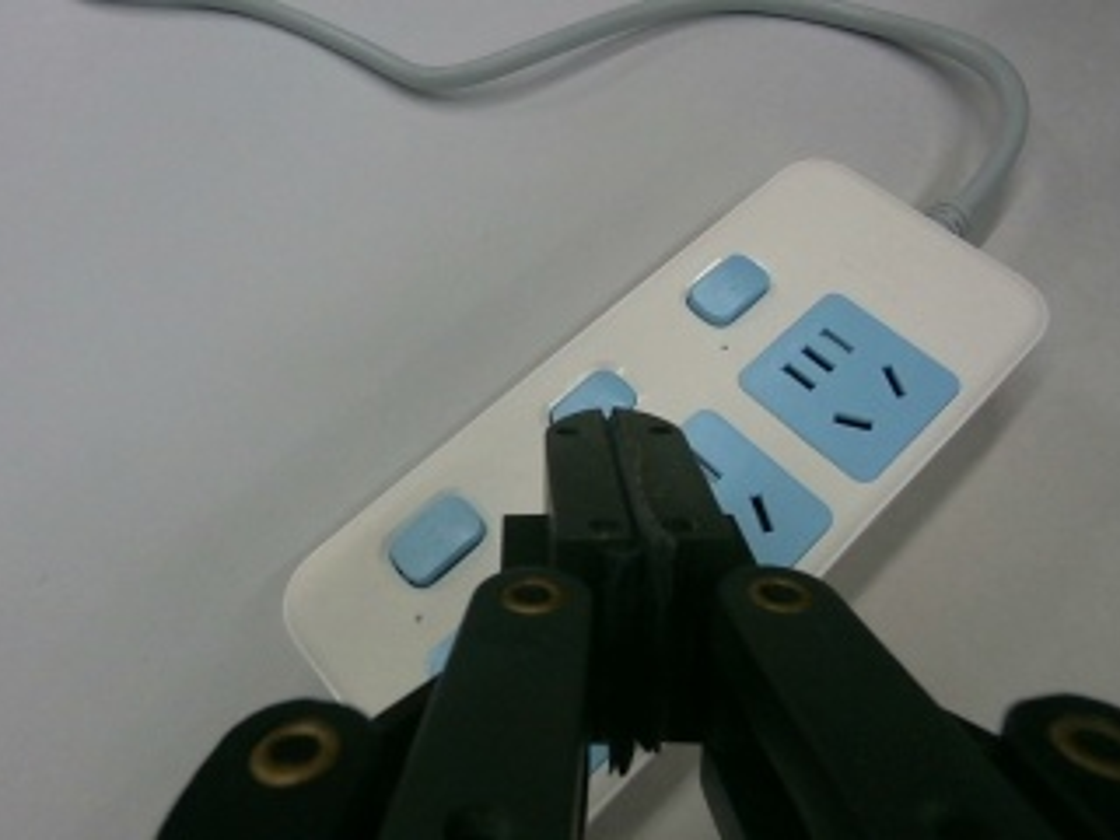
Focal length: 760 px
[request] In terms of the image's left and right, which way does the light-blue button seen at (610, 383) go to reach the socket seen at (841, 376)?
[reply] Right.
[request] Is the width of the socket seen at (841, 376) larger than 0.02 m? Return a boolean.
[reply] True
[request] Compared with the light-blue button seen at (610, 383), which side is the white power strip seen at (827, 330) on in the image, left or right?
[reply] Right.
